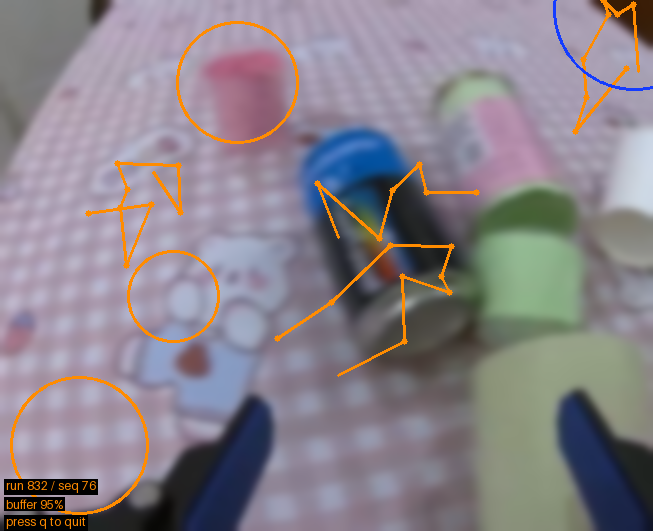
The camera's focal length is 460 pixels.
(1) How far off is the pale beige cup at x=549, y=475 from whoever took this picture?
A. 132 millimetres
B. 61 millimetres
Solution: A
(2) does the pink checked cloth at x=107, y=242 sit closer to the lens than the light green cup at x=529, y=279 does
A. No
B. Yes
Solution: A
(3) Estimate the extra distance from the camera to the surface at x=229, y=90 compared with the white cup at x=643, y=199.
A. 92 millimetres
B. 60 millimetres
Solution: B
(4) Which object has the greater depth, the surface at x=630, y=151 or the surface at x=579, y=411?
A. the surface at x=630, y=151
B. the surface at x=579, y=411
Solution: A
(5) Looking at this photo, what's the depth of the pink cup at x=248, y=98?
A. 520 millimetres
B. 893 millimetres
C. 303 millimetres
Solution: C
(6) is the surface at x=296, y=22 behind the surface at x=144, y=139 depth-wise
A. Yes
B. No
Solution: A
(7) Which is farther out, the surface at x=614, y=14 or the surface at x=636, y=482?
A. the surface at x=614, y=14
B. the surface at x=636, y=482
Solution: A
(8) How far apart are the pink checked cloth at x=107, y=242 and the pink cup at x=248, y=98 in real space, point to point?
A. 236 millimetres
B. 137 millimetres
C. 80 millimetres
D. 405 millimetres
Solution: B
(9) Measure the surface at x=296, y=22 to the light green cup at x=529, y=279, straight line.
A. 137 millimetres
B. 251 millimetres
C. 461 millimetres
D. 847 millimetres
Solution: C
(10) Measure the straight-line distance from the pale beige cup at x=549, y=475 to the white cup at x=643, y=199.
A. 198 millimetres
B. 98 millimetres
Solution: A
